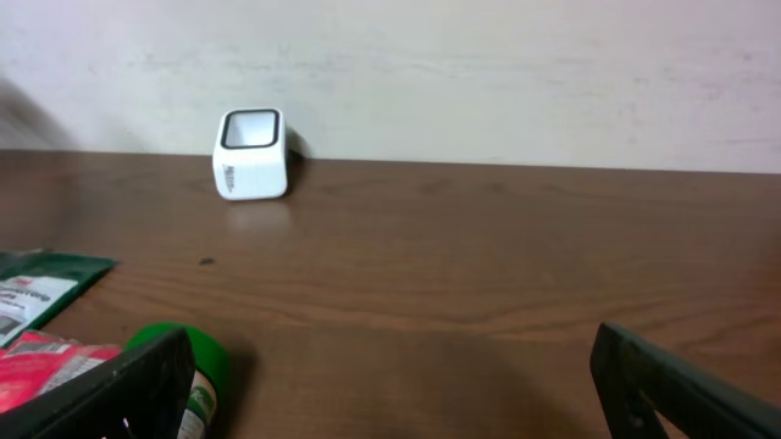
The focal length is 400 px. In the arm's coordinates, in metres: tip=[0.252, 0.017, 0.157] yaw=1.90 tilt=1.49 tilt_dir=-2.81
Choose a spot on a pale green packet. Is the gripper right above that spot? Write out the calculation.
Pale green packet: at (44, 278)
Where the gripper would land: below the picture
Offset right in the picture ~ -0.321 m
Offset up in the picture ~ 0.217 m
Picture right, in the arm's axes = (cos(yaw), sin(yaw)) = (cos(1.90), sin(1.90)) = (-0.323, 0.946)
Picture up, in the arm's axes = (-sin(yaw), cos(yaw)) = (-0.946, -0.323)
Move = offset right * picture right + offset up * picture up = -0.321 * (-0.323, 0.946) + 0.217 * (-0.946, -0.323) = (-0.102, -0.374) m
Goal = tip + move = (0.252, 0.017) + (-0.102, -0.374) = (0.150, -0.357) m
Distance to move = sqrt((-0.102)**2 + (-0.374)**2) = 0.388 m
Lined up (within 0.02 m)? 0.388 >= 0.02, so no
